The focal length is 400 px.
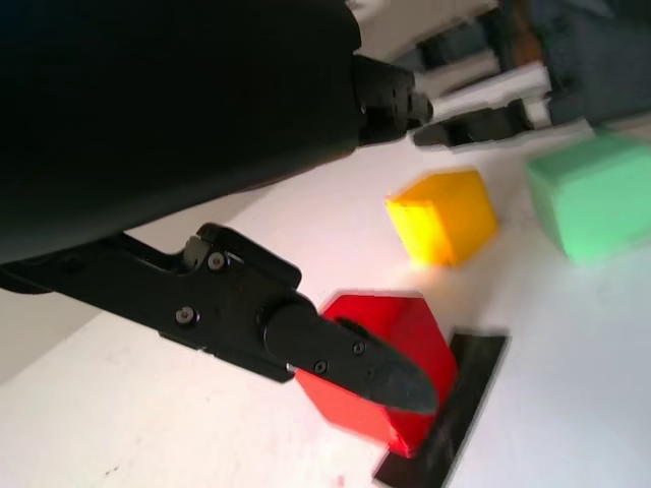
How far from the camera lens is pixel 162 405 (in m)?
0.255

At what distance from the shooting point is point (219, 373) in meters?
0.254

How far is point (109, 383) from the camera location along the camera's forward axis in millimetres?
322

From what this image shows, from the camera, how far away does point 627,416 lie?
4.95 inches

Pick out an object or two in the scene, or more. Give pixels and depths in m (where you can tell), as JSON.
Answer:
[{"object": "red block", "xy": [409, 330]}, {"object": "yellow block", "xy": [442, 216], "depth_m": 0.215}, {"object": "green block", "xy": [595, 198], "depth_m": 0.177}]

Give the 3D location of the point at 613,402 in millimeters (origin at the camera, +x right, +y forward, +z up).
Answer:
(96, 131, -54)

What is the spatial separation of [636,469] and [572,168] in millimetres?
122

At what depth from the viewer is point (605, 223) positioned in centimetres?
18.1

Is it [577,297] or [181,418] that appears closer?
[577,297]

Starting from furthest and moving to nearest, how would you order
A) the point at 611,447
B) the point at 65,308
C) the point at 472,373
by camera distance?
the point at 65,308 → the point at 472,373 → the point at 611,447

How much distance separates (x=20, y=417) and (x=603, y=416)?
1.448 feet

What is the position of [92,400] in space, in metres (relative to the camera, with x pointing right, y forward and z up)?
(-0.184, 0.312, -0.126)

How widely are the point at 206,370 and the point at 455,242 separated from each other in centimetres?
17.8

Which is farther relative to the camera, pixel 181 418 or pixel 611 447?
pixel 181 418

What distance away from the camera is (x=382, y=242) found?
302mm

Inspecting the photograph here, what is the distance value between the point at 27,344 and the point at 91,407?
259 mm

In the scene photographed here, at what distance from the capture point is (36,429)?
0.319m

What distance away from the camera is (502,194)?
0.277 metres
